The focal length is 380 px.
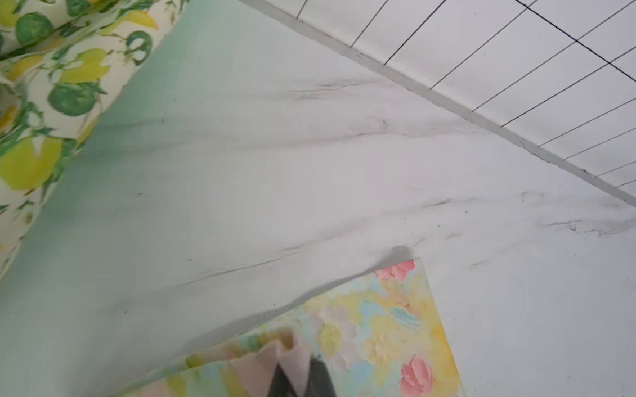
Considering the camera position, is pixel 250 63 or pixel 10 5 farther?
pixel 250 63

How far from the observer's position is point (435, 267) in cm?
38.1

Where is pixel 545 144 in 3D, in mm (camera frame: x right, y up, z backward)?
(334, 78, -581)

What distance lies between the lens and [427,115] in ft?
1.46

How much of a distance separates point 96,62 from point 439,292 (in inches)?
13.03

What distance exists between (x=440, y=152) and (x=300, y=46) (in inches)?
7.46

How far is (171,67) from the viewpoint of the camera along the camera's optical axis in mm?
313

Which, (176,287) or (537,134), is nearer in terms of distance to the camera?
(176,287)

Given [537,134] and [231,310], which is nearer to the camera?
[231,310]

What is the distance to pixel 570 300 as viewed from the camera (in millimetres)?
461

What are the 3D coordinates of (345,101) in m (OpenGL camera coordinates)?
(0.028, 0.095, -0.392)

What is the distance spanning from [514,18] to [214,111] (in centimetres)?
34.7

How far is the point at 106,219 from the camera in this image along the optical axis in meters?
0.26

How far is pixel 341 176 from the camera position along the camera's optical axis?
362 millimetres

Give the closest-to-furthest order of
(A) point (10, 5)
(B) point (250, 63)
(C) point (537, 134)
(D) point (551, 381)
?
(A) point (10, 5) → (B) point (250, 63) → (D) point (551, 381) → (C) point (537, 134)

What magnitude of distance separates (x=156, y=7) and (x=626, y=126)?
2.014 ft

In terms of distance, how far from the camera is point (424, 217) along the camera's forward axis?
39.5 centimetres

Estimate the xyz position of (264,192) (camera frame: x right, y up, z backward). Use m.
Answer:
(-0.046, 0.006, -0.321)

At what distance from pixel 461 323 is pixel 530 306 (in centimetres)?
10.3

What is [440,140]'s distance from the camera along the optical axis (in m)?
0.44

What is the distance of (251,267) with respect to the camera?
11.77 inches

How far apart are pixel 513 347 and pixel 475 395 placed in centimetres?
6.9

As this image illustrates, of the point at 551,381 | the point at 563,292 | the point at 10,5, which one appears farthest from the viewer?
the point at 563,292
